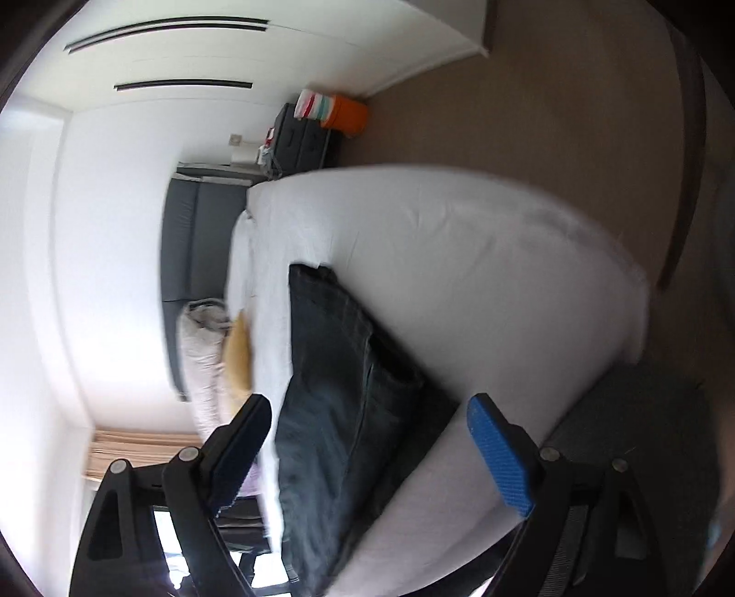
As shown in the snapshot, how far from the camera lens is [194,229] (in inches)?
60.97

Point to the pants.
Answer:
[340, 391]

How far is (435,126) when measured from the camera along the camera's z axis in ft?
2.663

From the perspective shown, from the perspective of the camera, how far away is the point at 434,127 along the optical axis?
816 millimetres

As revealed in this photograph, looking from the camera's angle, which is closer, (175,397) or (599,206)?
(599,206)

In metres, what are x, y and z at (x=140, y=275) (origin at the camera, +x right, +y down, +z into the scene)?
(-1.690, -0.317, 1.581)

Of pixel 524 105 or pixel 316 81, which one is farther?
pixel 316 81

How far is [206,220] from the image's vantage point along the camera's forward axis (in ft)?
5.085

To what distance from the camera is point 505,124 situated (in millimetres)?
563

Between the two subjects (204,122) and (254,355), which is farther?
(204,122)

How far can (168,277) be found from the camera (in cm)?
161.5

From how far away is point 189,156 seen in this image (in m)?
1.432

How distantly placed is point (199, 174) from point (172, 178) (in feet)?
0.637

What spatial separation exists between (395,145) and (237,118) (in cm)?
130.5

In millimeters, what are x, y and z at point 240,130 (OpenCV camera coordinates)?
(-897, -1318, 1516)

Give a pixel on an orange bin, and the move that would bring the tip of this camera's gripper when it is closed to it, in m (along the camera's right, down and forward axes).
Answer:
(345,115), offset (-0.129, -1.145, 1.121)

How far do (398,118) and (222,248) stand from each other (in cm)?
133.2

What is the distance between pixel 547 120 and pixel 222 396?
1.992 meters

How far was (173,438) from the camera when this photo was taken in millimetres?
2067
